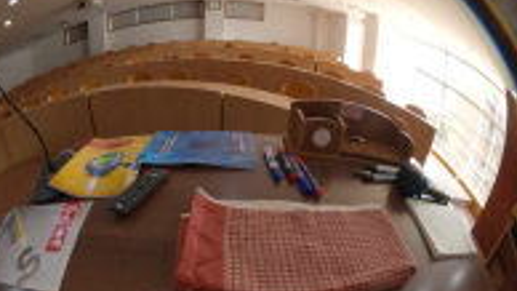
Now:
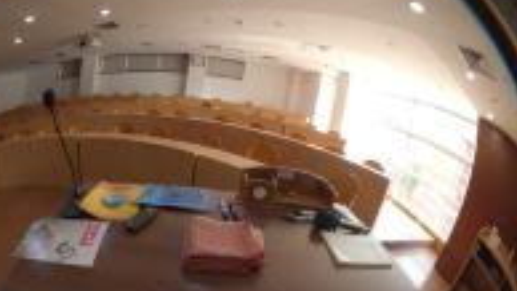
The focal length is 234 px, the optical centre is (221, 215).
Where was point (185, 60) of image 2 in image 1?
[199, 5]
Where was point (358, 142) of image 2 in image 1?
[396, 86]
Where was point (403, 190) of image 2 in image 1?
[442, 142]
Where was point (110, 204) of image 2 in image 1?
[98, 171]
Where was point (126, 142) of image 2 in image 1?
[141, 90]
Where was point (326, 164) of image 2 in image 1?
[369, 104]
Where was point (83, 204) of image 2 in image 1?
[58, 179]
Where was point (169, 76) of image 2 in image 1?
[185, 22]
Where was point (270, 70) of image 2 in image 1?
[293, 10]
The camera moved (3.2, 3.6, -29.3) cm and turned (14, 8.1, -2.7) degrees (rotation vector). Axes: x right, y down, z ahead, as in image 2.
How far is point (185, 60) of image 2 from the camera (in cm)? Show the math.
Match in image 1: (199, 5)
Lens distortion: too large to triangulate
Estimated depth ≈ 611.2 cm
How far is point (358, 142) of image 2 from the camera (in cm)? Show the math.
Match in image 1: (396, 86)
Lens distortion: too large to triangulate
Estimated depth ≈ 486.9 cm
